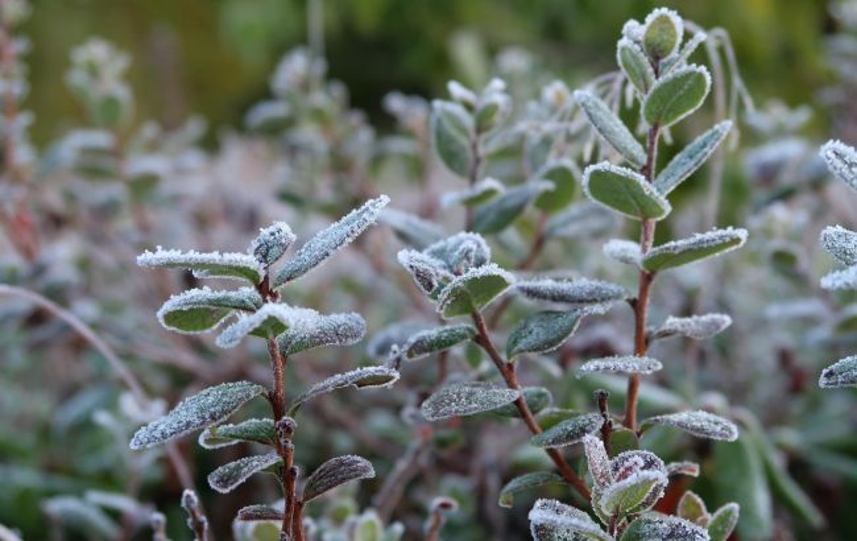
What's the z-distance of the stem at 522,403 from the camera? I need it in centimeters. Just the number.
23.6

